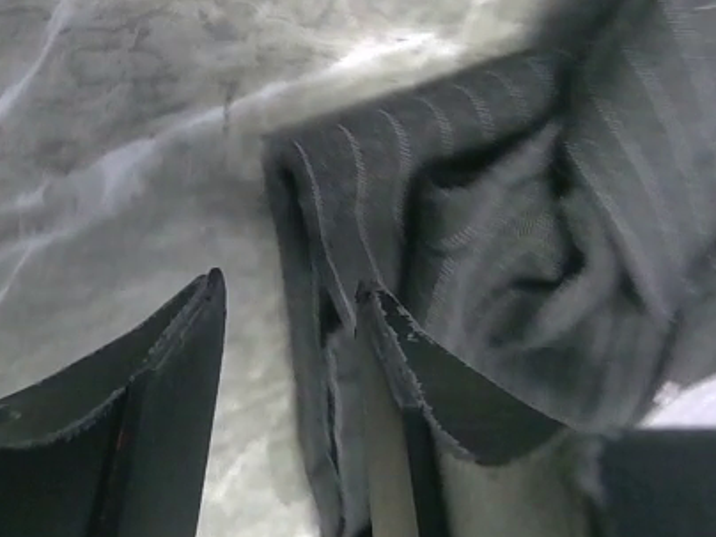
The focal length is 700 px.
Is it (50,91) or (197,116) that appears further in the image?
(197,116)

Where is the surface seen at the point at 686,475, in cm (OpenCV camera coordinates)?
(1.5, 1.0, 3.4)

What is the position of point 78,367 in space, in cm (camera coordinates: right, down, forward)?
(-3.8, 1.4, 9.4)

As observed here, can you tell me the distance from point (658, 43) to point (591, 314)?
9.5 cm

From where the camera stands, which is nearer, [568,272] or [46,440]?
[46,440]

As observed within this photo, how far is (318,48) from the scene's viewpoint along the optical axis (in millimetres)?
151

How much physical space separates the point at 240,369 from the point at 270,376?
0.01 meters

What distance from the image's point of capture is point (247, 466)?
9.09 inches

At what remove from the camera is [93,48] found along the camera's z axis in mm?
121

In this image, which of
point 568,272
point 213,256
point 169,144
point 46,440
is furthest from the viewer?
point 568,272

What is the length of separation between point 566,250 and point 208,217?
0.322 feet

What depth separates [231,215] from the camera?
0.16 metres

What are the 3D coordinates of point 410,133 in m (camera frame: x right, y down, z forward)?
(0.012, -0.031, 0.160)

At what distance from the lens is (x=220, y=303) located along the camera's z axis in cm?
14.6

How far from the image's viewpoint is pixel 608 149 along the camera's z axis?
16.7 cm

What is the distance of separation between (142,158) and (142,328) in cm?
4.5

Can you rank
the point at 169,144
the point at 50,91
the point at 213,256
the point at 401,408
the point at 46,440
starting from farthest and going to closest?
1. the point at 213,256
2. the point at 169,144
3. the point at 50,91
4. the point at 401,408
5. the point at 46,440

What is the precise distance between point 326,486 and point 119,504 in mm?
166

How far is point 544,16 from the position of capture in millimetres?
189

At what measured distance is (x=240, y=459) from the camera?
22.5 cm

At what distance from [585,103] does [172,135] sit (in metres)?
0.10

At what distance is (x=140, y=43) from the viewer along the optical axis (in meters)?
0.13
